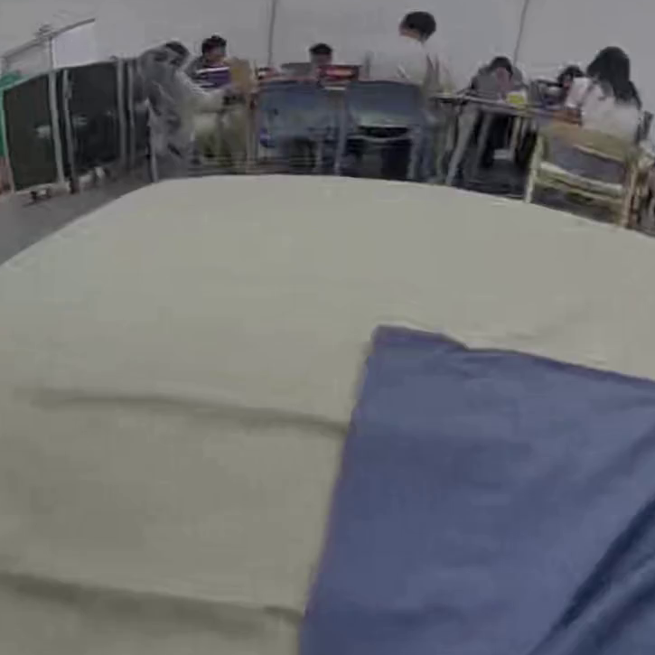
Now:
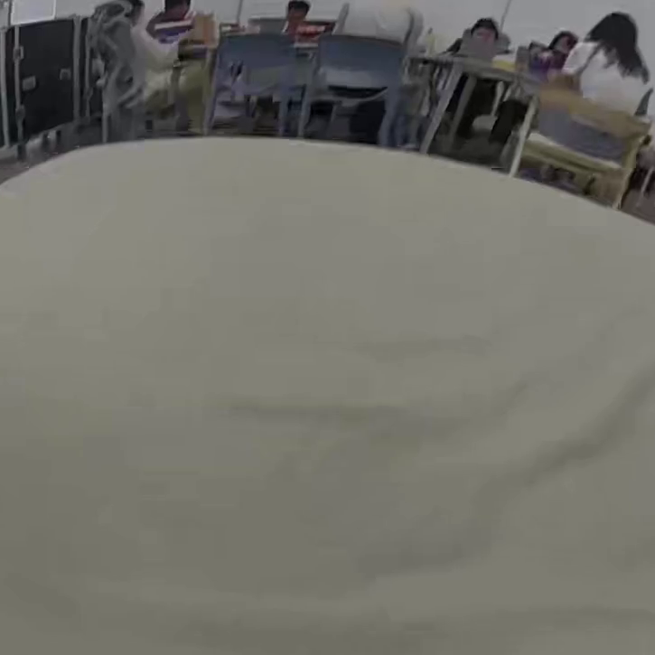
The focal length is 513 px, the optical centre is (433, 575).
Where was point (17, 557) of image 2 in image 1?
[218, 366]
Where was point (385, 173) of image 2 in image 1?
[414, 201]
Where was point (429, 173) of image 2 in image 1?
[448, 200]
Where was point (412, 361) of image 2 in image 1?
[434, 300]
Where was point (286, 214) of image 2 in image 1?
[347, 228]
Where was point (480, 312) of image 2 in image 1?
[477, 279]
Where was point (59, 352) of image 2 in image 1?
[217, 293]
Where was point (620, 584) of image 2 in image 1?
[549, 386]
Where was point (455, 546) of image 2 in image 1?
[455, 366]
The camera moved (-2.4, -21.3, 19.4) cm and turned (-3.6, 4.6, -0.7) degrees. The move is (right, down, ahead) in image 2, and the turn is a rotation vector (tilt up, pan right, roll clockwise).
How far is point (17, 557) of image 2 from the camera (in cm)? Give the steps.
In image 1: (218, 366)
Lens distortion: too large to triangulate
Depth ≈ 19.9 cm
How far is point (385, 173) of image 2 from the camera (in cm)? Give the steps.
In image 1: (414, 201)
Lens distortion: too large to triangulate
Depth ≈ 65.5 cm
